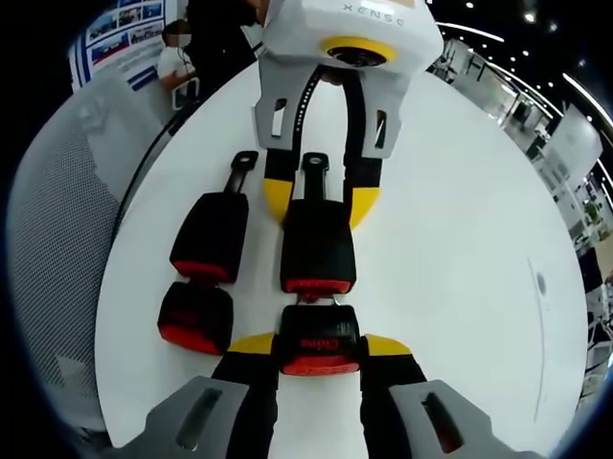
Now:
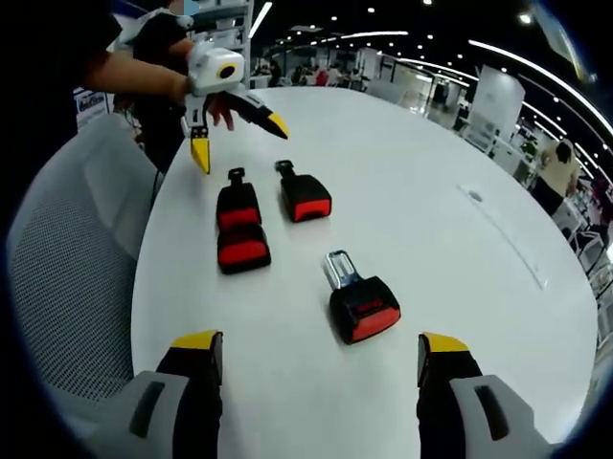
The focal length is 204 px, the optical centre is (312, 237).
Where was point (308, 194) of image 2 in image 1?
[319, 260]
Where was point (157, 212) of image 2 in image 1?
[139, 198]
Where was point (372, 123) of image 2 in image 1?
[455, 125]
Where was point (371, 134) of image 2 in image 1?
[452, 141]
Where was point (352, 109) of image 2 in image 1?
[435, 99]
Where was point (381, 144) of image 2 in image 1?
[462, 162]
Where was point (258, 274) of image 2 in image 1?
[211, 356]
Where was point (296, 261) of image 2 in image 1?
hidden
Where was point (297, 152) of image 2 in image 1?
hidden
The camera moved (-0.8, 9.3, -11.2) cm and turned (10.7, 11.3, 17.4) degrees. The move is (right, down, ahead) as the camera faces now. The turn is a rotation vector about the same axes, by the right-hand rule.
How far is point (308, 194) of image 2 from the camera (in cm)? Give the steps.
In image 1: (319, 260)
Lens distortion: small
Corrected for the turn = (319, 260) rotated by (-10.7, -11.3, -17.4) degrees = (291, 303)
Shift in y = 303 - 194 = 109 px
Pixels from centre = 303 - 237 = 66 px
Depth = (focal length * move down - pixels from centre * move ahead) / shift = (204 * 9.3 - 66 * (-11.2)) / 109 = (1897.2 - (-739.2)) / 109 = 2636.4 / 109 = 24.2 cm
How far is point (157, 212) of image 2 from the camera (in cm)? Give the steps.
In image 1: (139, 198)
Lens distortion: too large to triangulate
Estimated depth: about 24.9 cm
